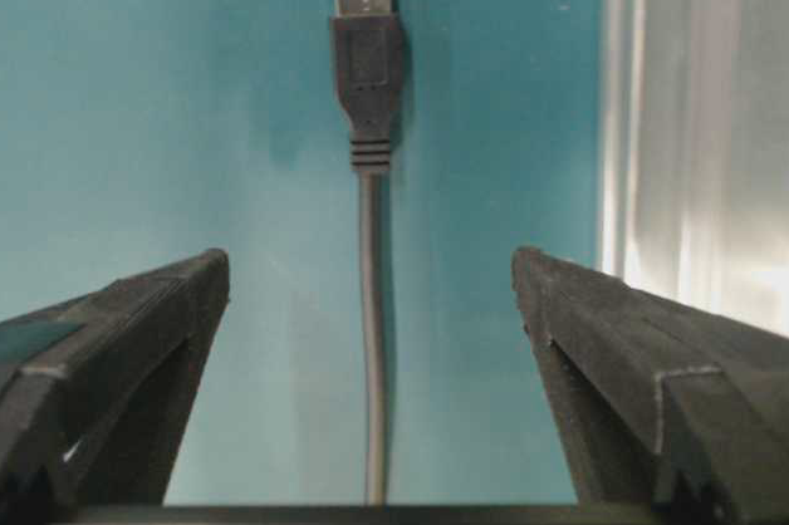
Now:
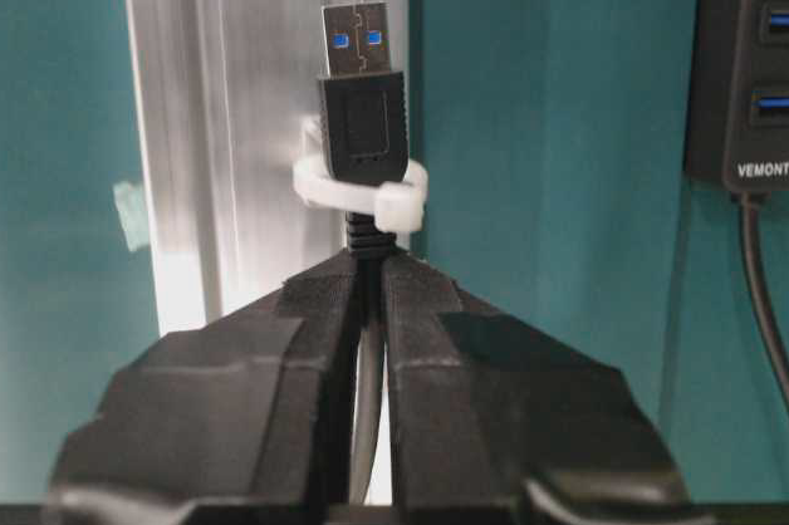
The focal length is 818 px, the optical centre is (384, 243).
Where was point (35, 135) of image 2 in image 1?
[494, 253]
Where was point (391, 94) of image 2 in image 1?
moved
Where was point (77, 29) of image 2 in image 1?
[544, 156]
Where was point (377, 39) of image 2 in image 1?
moved
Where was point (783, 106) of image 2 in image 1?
out of view
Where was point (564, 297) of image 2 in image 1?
out of view
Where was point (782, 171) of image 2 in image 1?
out of view
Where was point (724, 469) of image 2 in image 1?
out of view
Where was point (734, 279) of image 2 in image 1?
out of view
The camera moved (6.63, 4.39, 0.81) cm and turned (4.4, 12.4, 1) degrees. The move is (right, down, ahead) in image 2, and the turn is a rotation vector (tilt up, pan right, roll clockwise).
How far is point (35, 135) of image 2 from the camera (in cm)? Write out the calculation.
In image 1: (494, 253)
Lens distortion: small
Corrected for the turn = (494, 253) rotated by (-4.4, -12.4, -1) degrees = (317, 316)
Shift in x = 317 − 35 = 282 px
Pixels from centre = 317 − 384 = -67 px
Depth = (focal length × move right − pixels from centre × move ahead) ÷ shift = (818 × 6.63 − (-67) × 0.81) ÷ 282 = (5423.34 − (-54.27)) ÷ 282 = 5477.61 ÷ 282 = 19.4 cm
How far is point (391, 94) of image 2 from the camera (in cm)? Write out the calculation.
In image 1: it moved, so can't triangulate
Depth ≈ 14.6 cm
